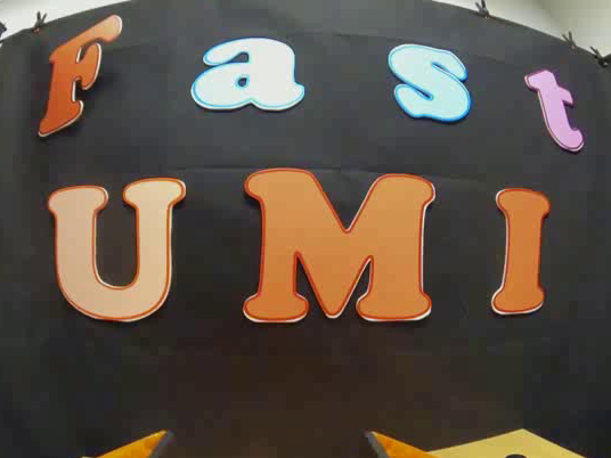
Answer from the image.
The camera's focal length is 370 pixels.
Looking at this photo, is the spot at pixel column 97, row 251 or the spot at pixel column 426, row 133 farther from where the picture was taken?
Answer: spot at pixel column 426, row 133
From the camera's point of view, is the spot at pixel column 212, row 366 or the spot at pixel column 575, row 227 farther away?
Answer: spot at pixel column 575, row 227
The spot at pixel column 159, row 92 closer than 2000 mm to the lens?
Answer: Yes.
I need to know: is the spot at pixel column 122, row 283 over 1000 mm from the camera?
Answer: No.
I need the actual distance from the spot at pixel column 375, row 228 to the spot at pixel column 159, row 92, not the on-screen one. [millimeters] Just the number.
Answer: 560
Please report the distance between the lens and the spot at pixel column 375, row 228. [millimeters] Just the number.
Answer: 696
